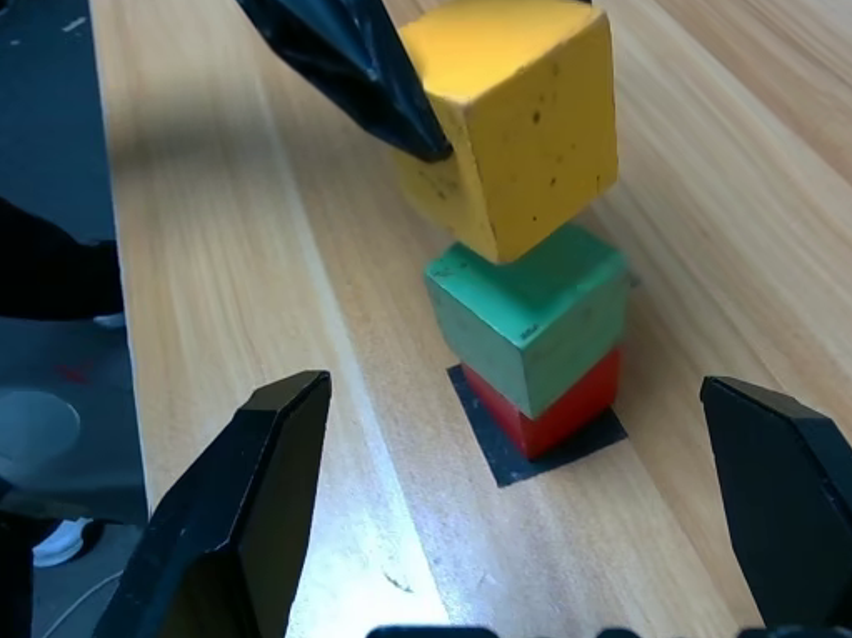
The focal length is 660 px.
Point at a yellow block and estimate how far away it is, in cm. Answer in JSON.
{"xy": [516, 110], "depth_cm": 13.2}
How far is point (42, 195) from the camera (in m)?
1.496
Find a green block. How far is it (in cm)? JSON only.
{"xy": [529, 312], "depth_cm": 16.9}
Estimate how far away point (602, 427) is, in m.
0.232
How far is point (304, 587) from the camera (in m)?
0.220
